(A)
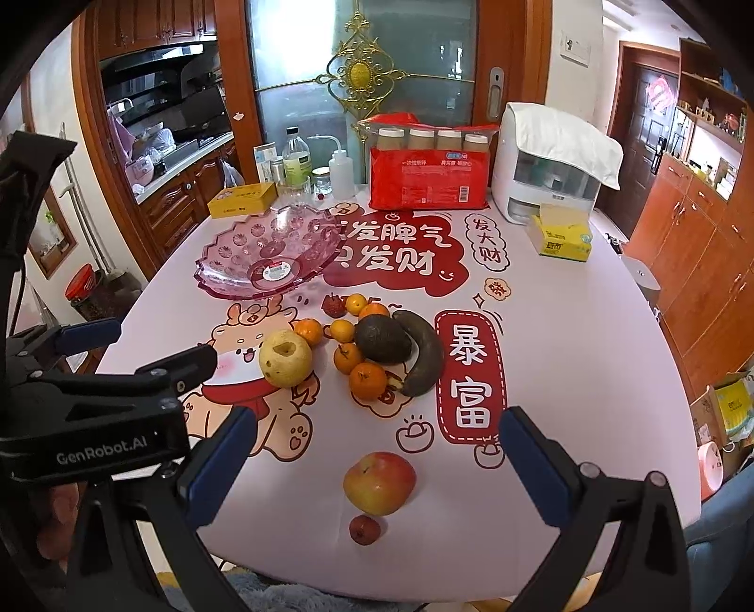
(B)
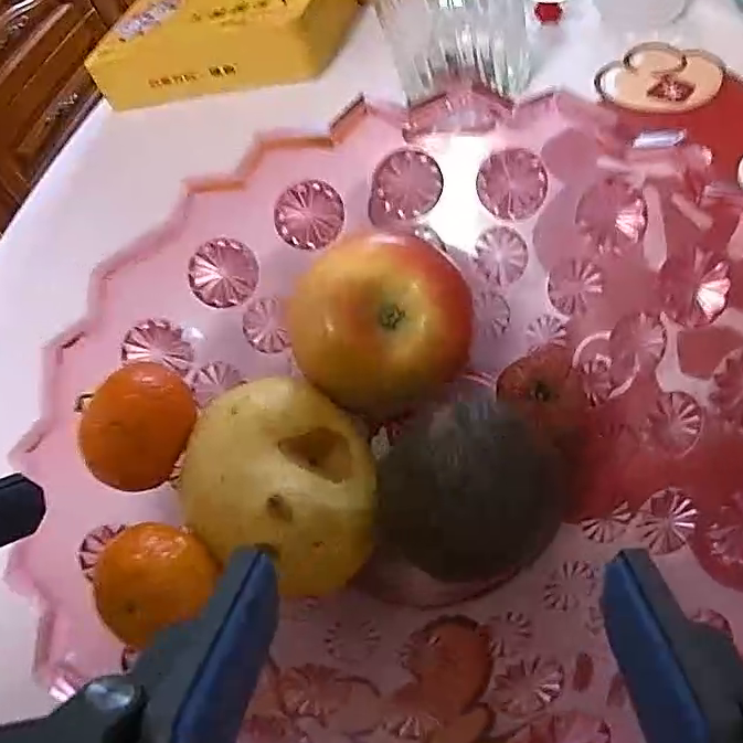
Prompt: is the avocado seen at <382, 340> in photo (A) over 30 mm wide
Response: Yes

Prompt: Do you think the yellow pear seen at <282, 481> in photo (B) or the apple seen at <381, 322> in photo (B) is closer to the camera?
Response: yellow pear

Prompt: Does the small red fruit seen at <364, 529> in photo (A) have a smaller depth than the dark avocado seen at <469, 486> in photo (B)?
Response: No

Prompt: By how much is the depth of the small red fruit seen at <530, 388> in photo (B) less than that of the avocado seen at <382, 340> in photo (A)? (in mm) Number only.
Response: 112

